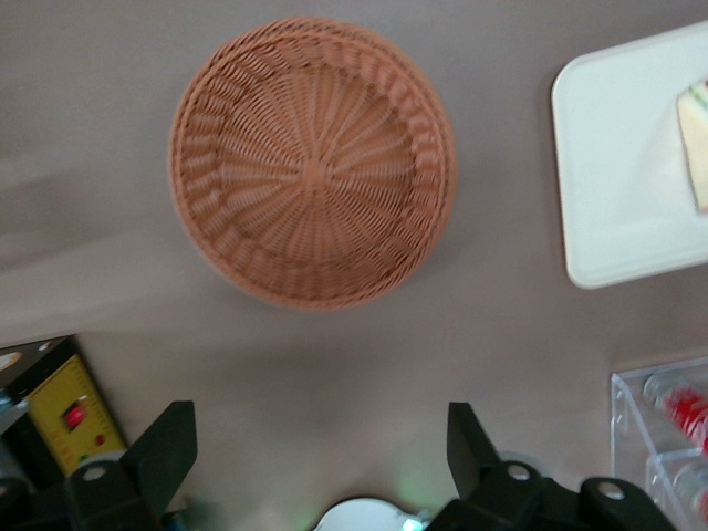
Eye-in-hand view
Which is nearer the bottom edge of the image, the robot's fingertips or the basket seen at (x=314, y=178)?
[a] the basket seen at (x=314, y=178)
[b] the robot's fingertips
[b] the robot's fingertips
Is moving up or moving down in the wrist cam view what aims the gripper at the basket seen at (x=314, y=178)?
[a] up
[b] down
[a] up
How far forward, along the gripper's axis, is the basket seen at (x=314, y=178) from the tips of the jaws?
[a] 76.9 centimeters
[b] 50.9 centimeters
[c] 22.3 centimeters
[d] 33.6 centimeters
[d] 33.6 centimeters
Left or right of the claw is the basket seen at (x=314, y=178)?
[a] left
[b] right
[a] left
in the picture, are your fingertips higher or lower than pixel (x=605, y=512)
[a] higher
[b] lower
[a] higher
